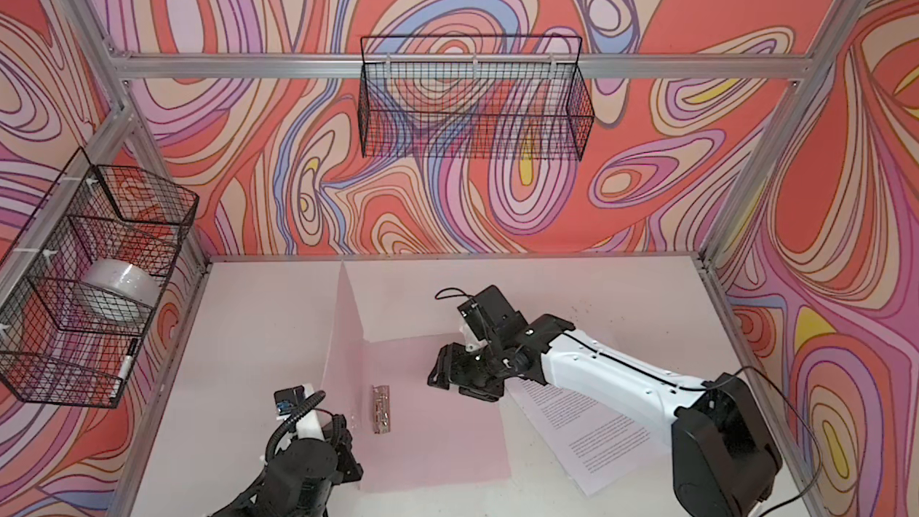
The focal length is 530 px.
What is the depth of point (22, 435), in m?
0.73
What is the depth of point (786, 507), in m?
0.52
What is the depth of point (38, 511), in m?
0.75
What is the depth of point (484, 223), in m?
1.23
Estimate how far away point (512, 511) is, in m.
0.87
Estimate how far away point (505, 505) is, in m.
0.88
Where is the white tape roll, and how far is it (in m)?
(113, 287), 0.721 m
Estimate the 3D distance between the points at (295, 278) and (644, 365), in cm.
89.5
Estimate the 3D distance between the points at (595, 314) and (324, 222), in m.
0.63
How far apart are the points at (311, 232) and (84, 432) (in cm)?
59.1
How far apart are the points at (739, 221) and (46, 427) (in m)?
1.35
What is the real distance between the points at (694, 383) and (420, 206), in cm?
77.3
